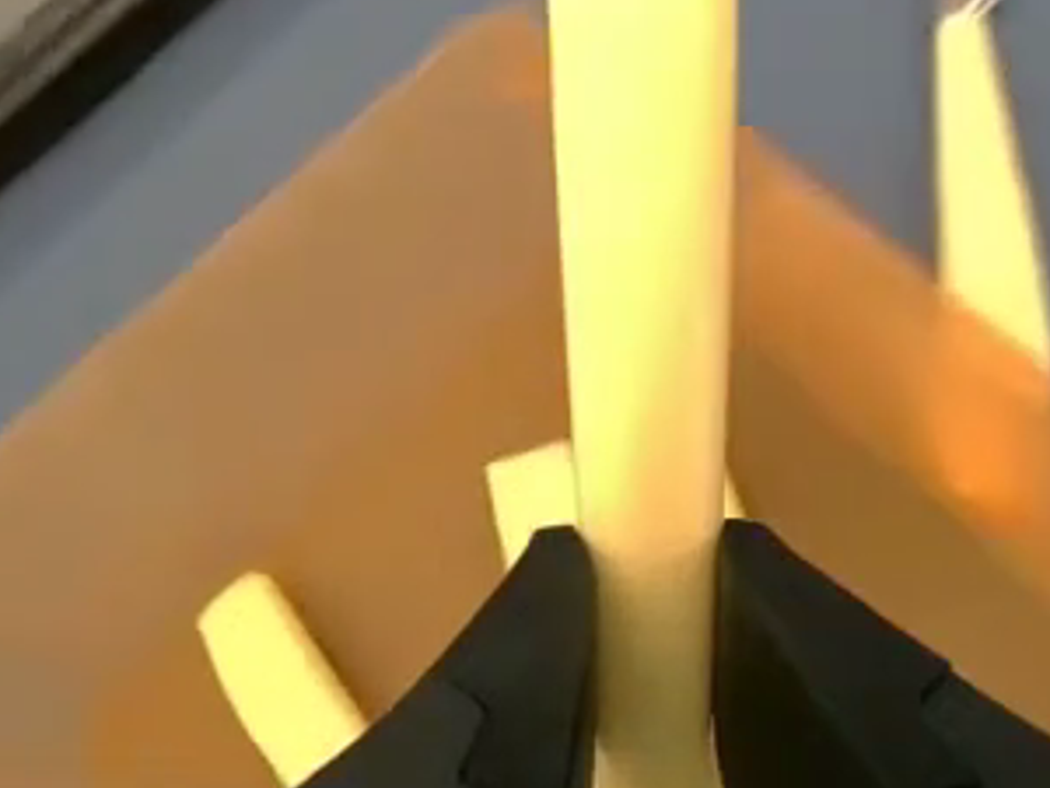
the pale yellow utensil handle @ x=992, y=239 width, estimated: 1.7 cm
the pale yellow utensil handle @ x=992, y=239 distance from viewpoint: 22.2 cm
